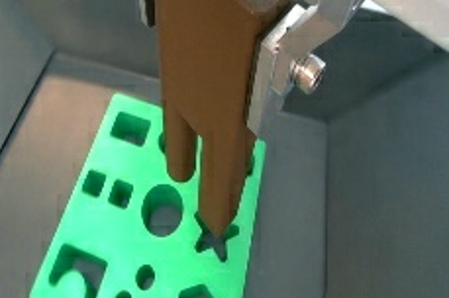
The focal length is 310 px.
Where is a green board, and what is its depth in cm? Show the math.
Pixel: (130, 263)
Opposite edges: (68, 205), (245, 265)
Apparent size = sqrt((245 - 68)^2 + (265 - 205)^2) = 187 px
Real size ≈ 22.5 cm
Distance = focal length * real size / apparent size = 310 * 22.5 / 187 = 37.3 cm
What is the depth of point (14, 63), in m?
0.512
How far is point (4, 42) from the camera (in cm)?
50.8
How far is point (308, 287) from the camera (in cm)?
38.8
